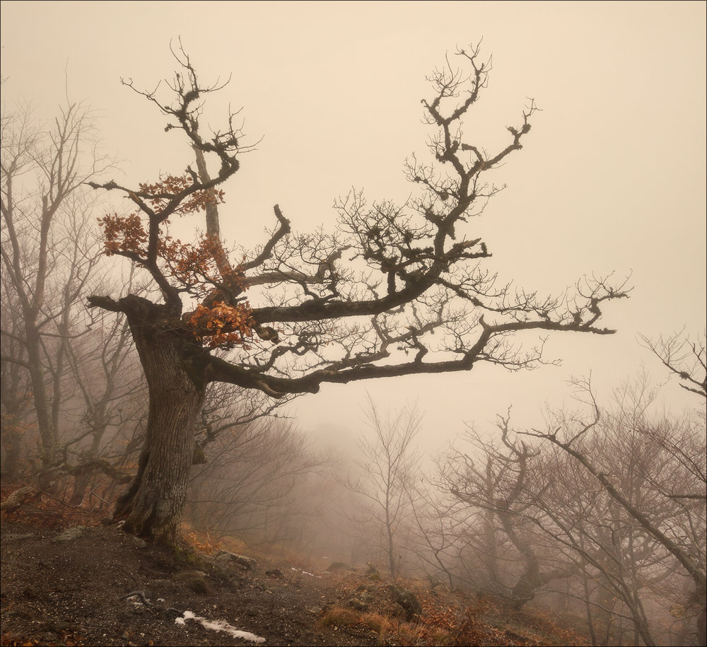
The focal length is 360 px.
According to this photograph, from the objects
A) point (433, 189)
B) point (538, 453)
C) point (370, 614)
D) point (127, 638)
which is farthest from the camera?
point (538, 453)

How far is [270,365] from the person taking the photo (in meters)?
8.82

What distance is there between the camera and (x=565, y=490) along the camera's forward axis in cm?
1451

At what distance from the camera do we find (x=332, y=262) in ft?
29.9

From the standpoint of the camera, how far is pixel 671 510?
13.3 meters

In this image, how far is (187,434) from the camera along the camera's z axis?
7703 millimetres

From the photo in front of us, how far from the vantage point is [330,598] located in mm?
7965

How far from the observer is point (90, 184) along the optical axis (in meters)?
7.50

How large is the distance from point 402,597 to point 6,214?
17761 mm

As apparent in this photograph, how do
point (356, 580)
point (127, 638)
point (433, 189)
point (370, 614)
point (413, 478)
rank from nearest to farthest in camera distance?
point (127, 638)
point (370, 614)
point (433, 189)
point (356, 580)
point (413, 478)

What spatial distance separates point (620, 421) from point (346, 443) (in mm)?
44413

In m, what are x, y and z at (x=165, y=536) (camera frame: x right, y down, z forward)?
(-3.61, 4.09, 6.86)

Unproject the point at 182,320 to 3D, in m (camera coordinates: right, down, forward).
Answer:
(-3.81, -0.06, 7.96)

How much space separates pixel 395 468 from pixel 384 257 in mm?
13856

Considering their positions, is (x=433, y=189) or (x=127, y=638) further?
(x=433, y=189)

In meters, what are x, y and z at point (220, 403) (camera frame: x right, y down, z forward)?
(-5.83, 3.51, 15.70)

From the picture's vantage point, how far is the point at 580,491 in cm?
1077

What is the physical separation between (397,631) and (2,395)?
61.7 feet

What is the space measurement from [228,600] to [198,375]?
4390 mm

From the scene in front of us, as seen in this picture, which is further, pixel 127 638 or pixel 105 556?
pixel 105 556

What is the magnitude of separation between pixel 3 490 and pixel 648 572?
27.8 meters

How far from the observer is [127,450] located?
11438 millimetres

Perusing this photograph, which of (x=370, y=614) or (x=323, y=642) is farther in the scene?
(x=370, y=614)
